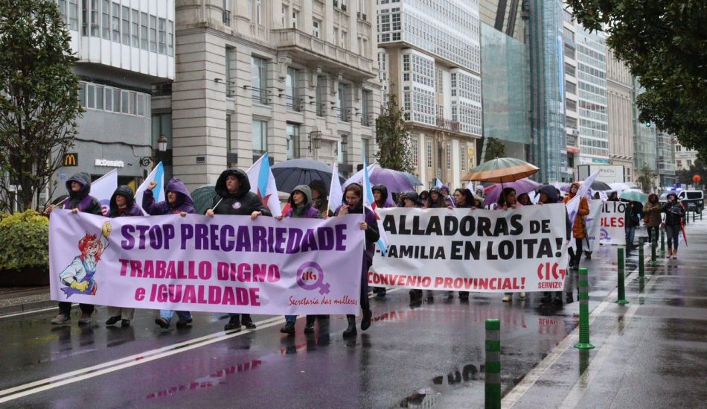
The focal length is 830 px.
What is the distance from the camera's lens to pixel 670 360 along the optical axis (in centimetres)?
853

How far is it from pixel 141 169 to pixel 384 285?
25691 mm

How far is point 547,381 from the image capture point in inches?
296

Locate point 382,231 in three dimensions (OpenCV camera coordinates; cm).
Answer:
(40, 37, 1127)

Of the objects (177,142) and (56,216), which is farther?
(177,142)

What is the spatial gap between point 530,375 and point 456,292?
7.23 m

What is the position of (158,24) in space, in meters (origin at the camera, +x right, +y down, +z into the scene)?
(-8.88, -8.22, 37.75)

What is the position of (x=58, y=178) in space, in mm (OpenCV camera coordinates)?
(-11682, -1031, 32750)

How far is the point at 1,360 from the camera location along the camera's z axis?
8.66m

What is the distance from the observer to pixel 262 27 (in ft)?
148

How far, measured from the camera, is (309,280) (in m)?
9.73

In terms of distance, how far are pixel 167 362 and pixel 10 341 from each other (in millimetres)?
2780

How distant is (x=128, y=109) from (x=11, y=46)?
20.5 metres

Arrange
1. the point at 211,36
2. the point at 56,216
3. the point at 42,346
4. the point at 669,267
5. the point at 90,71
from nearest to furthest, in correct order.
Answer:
the point at 42,346 → the point at 56,216 → the point at 669,267 → the point at 90,71 → the point at 211,36

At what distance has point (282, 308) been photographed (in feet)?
31.8

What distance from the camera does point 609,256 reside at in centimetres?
2391

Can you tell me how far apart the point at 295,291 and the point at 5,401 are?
3.69 meters

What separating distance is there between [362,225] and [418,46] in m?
65.3

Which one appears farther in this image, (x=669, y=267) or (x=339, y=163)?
(x=339, y=163)

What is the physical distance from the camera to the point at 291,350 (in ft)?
29.8

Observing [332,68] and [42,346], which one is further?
[332,68]

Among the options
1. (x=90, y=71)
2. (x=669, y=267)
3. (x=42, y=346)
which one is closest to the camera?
(x=42, y=346)

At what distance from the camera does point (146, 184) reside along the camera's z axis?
1214cm
